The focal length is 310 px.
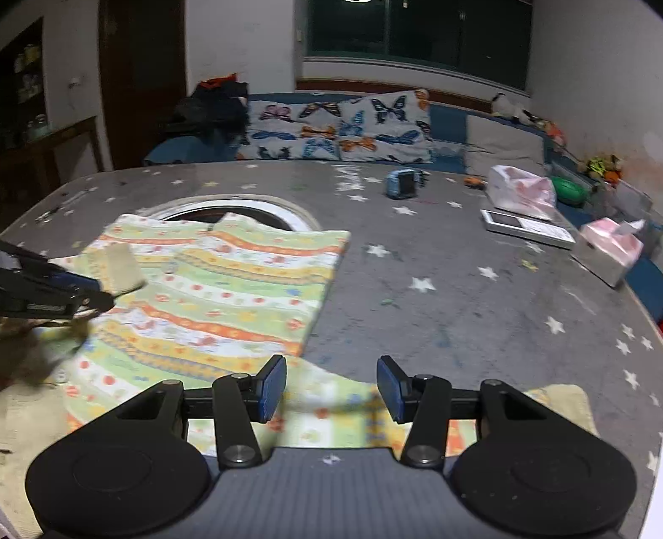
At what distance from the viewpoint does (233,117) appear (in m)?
1.622

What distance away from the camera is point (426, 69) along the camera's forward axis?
2077mm

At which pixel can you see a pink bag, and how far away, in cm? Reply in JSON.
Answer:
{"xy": [521, 189], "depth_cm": 42.8}

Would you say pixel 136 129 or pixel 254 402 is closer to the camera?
pixel 254 402

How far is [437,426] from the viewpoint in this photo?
0.064m

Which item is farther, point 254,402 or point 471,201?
point 471,201

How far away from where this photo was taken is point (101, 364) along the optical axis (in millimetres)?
186

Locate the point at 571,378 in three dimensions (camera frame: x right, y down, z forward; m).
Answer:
(0.205, 0.089, 0.196)

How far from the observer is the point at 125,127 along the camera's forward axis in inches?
77.22

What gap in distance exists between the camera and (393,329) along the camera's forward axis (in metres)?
0.243

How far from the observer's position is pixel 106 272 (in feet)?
0.943

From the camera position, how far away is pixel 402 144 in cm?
173.2

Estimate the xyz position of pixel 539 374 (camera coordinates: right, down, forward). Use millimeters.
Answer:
(169, 82, 203)

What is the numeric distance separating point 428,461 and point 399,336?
0.189 metres

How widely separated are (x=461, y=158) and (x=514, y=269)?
179.8 cm

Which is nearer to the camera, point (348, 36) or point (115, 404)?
point (115, 404)

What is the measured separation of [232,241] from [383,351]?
0.692ft

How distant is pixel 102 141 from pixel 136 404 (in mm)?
2941

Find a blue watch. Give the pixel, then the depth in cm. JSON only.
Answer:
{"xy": [403, 184], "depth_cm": 45.1}
